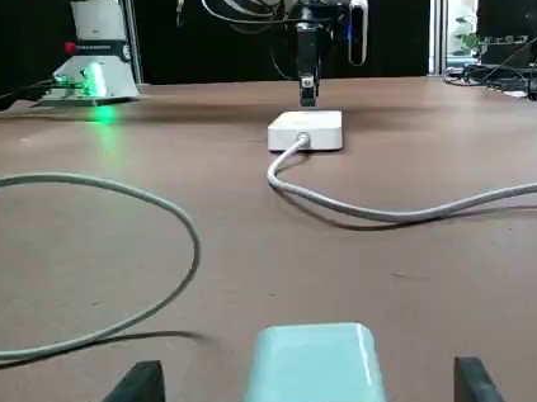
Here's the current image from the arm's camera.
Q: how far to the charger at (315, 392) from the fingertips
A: 1.9 centimeters
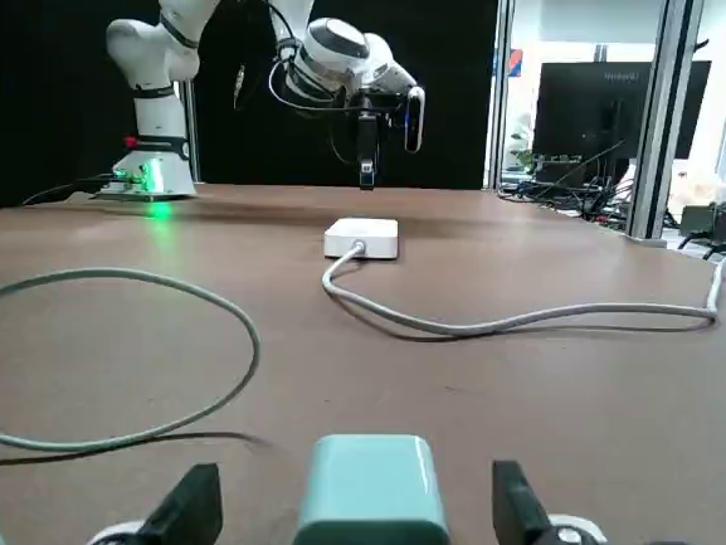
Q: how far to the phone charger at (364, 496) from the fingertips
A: 1.8 centimeters
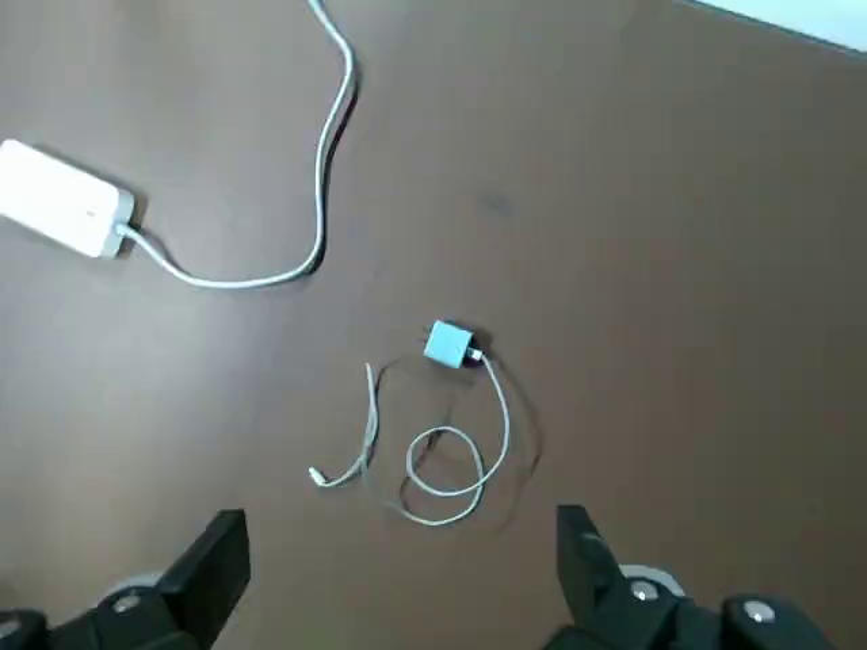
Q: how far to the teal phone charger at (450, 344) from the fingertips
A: 41.5 centimeters
